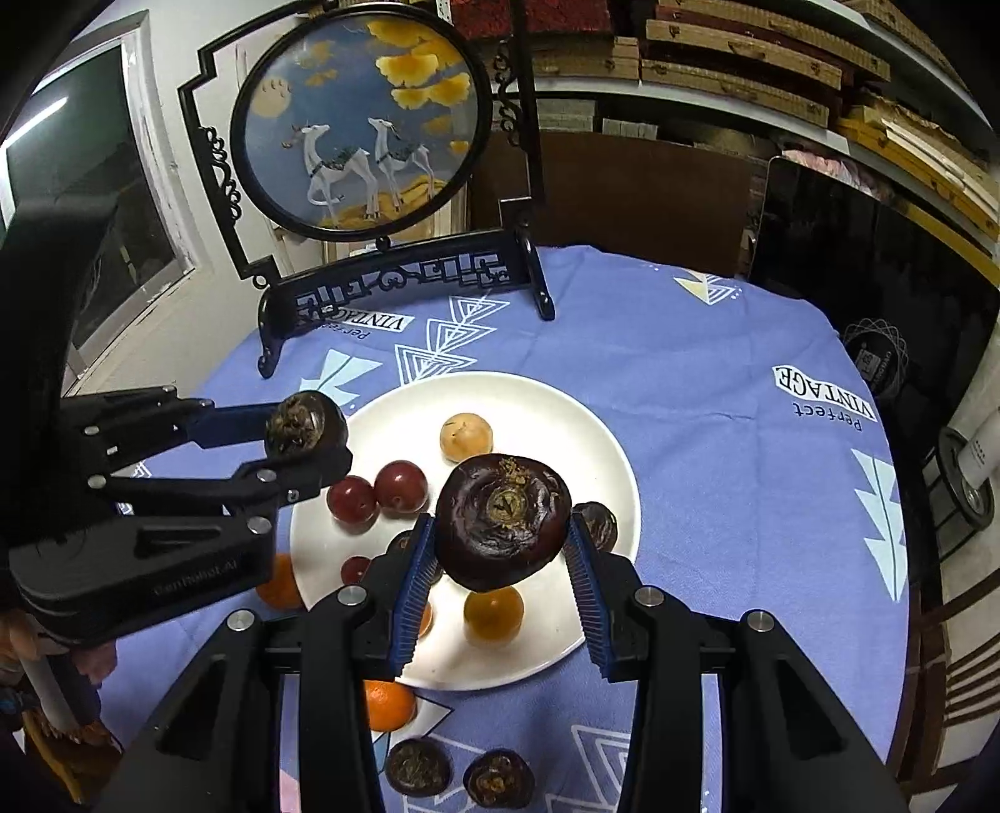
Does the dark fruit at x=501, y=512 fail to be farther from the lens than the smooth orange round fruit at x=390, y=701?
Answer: yes
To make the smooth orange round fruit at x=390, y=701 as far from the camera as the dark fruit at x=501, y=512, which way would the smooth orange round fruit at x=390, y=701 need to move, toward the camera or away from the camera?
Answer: toward the camera
